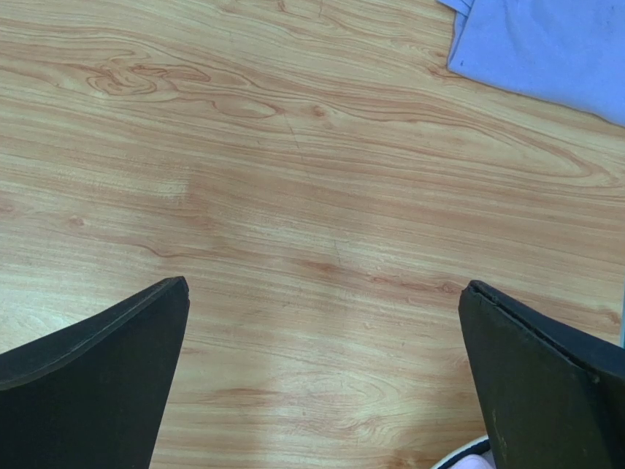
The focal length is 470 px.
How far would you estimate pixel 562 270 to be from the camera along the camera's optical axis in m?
0.359

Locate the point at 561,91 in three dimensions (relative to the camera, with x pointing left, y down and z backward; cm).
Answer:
(-19.0, -10.9, -35.2)

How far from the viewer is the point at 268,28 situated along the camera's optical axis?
345 millimetres

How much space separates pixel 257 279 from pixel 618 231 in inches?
11.29

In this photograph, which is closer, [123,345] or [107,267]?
[123,345]

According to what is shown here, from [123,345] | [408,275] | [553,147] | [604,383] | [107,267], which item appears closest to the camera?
[604,383]

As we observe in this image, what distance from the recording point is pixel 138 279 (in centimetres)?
32.0

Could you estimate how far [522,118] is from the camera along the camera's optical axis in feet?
1.197

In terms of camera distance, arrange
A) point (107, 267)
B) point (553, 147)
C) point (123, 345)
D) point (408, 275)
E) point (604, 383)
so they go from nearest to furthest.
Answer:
point (604, 383) → point (123, 345) → point (107, 267) → point (408, 275) → point (553, 147)

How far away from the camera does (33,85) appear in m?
0.322

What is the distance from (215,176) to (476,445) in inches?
10.34

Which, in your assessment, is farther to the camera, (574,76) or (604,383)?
(574,76)

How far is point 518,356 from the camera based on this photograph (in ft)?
0.336

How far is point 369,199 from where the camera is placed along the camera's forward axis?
0.345 metres

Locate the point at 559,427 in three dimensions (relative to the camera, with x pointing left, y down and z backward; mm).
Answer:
(-46, 36, -85)

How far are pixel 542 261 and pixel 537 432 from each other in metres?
0.295

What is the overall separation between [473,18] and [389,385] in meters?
0.280

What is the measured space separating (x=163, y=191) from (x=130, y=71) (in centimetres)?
8.8

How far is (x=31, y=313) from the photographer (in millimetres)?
310

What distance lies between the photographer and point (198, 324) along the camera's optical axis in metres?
0.323

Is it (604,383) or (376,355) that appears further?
(376,355)

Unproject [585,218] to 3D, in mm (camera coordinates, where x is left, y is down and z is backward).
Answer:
(-216, -13, -365)

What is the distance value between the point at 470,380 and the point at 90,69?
1.148 ft
